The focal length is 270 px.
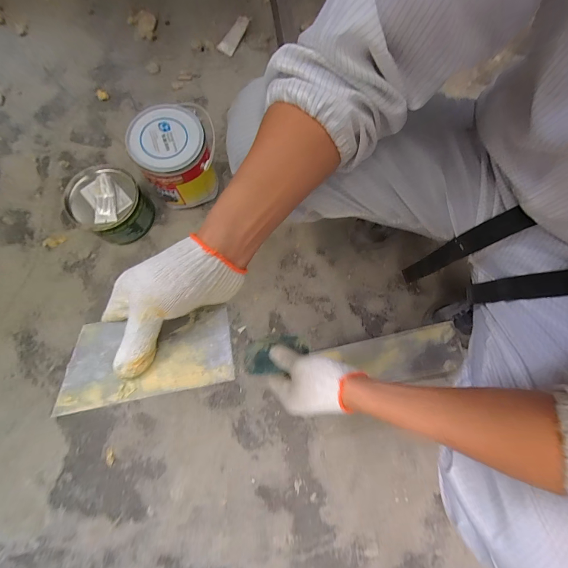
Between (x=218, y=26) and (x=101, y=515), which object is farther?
(x=218, y=26)

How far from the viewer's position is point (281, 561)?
1.764 ft

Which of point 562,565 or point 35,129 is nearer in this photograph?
point 562,565

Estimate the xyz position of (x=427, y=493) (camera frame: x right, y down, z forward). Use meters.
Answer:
(0.297, 0.433, 0.572)

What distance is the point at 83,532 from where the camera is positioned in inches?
20.90

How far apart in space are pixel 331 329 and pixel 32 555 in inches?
28.63

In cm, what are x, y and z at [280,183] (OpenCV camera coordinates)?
(-0.3, -9.4, 25.2)

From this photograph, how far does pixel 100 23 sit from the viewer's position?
2.452ft

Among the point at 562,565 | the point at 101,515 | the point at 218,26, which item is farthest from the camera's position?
the point at 218,26

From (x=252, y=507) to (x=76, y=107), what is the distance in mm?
1080

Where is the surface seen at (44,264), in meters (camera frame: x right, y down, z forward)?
(-0.564, -0.046, 0.635)

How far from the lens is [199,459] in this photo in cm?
56.7

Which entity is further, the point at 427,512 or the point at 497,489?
the point at 427,512

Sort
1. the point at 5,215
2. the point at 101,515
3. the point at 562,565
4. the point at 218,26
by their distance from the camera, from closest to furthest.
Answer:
the point at 562,565
the point at 101,515
the point at 5,215
the point at 218,26

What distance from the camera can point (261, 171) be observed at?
24.4cm

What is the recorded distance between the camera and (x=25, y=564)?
1.697 ft

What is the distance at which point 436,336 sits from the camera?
586 millimetres

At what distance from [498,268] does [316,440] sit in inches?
18.56

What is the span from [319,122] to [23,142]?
0.885 meters

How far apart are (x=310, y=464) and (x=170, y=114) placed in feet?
2.583

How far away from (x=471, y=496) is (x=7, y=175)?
1110 millimetres

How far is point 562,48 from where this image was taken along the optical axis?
0.636 ft

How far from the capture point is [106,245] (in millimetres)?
651
